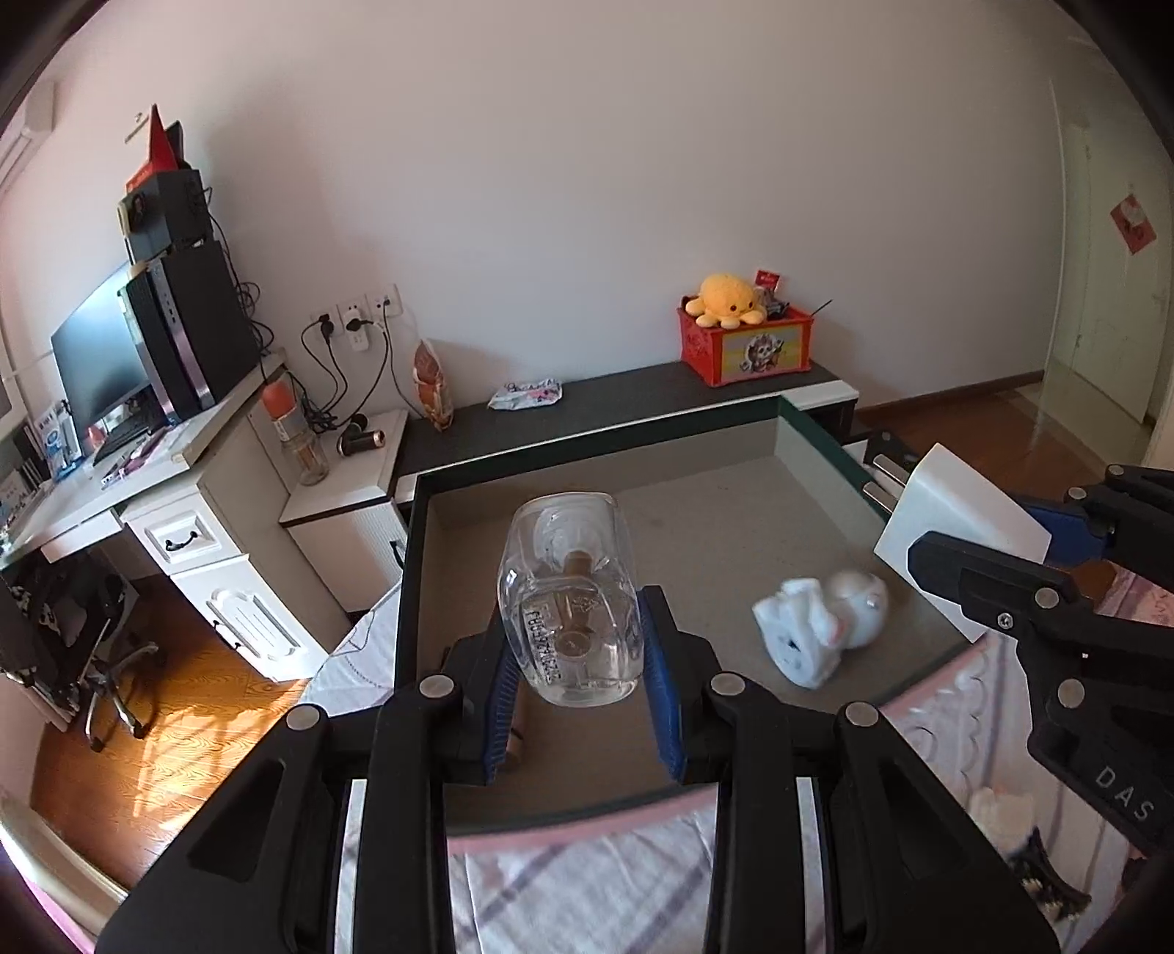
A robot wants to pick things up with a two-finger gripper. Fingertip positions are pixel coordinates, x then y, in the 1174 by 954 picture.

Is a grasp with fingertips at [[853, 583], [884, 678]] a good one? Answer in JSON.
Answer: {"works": true}

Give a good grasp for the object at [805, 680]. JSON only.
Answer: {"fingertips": [[798, 572], [858, 697]]}

